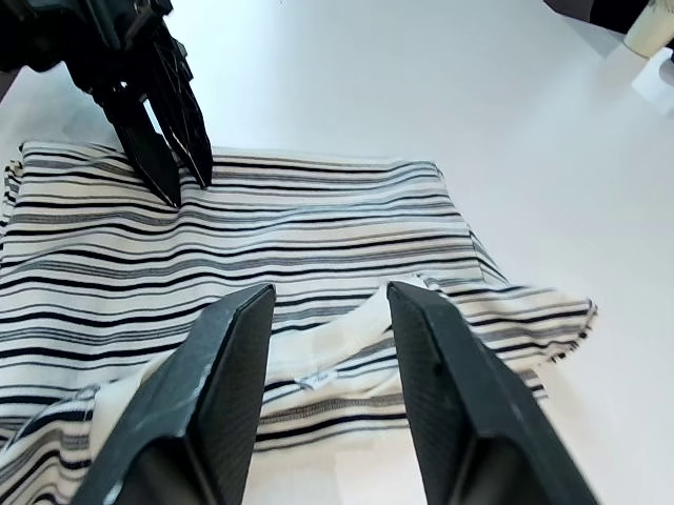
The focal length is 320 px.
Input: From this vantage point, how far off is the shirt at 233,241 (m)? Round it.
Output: 0.20 m.
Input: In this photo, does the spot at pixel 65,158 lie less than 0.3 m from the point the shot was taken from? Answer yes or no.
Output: Yes.
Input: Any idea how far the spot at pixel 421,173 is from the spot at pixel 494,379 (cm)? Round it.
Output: 23 cm.
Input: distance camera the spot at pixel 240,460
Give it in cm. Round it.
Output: 7 cm.
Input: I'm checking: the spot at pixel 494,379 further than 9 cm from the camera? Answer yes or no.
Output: No.
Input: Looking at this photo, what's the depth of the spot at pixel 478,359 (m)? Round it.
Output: 0.06 m.
